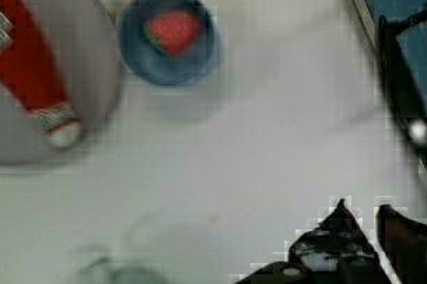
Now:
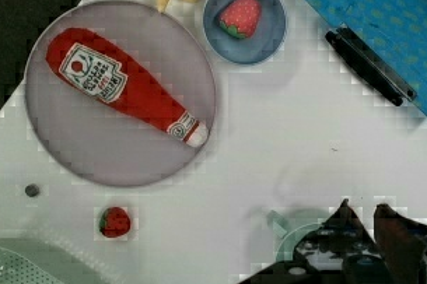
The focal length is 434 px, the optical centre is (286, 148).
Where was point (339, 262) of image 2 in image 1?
on the gripper
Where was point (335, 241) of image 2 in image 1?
on the gripper
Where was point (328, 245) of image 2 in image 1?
on the gripper
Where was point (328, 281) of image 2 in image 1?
on the gripper
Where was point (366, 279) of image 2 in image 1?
on the gripper
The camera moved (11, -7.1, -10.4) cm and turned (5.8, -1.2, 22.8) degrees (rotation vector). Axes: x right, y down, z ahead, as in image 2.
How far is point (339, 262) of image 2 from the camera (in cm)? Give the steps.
Match in image 1: it moves with the camera, so can't triangulate
Depth by eye ~ 11.4 cm
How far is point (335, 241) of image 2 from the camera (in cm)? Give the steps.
Match in image 1: it moves with the camera, so can't triangulate
Depth by eye ~ 12.9 cm
